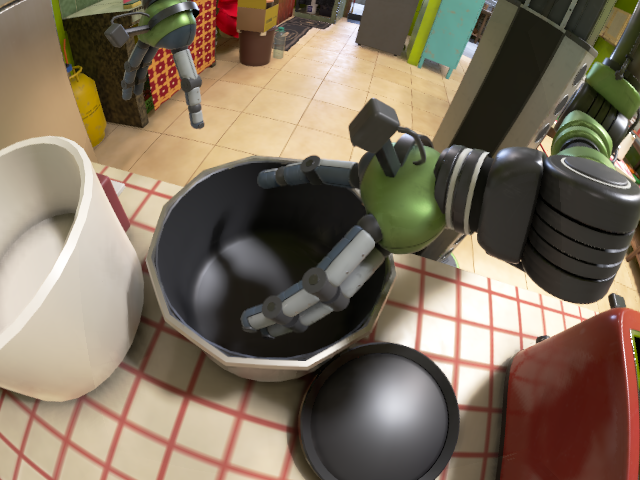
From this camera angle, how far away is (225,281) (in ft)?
1.172

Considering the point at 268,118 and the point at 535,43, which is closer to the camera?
the point at 535,43

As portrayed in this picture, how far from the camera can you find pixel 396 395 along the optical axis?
29.9 centimetres

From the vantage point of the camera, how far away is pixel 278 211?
1.233 ft

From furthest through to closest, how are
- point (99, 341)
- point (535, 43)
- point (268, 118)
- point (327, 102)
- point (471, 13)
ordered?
point (471, 13)
point (327, 102)
point (268, 118)
point (535, 43)
point (99, 341)

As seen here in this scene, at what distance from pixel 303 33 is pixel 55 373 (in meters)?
3.815

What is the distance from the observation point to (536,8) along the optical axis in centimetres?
41.5

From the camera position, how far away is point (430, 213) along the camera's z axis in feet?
0.605

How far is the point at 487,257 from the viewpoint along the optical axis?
153.1cm

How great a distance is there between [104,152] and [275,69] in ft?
5.135

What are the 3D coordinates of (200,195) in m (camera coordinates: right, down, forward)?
(-0.121, -0.045, 0.293)

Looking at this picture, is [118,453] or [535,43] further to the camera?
[535,43]

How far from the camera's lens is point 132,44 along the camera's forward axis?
4.066 feet

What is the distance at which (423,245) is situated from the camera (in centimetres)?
19.6

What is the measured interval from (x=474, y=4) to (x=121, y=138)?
3391 millimetres

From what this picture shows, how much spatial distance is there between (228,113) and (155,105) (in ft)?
1.630

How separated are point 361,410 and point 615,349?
0.878ft

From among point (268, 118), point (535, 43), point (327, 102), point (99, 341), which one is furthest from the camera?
point (327, 102)

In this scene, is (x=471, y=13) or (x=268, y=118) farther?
(x=471, y=13)

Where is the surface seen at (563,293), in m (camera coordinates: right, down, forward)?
(0.142, 0.031, 0.139)

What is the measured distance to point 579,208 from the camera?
0.117 metres

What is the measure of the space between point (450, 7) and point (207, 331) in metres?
3.514

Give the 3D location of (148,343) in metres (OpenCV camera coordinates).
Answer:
(-0.194, 0.117, 0.298)
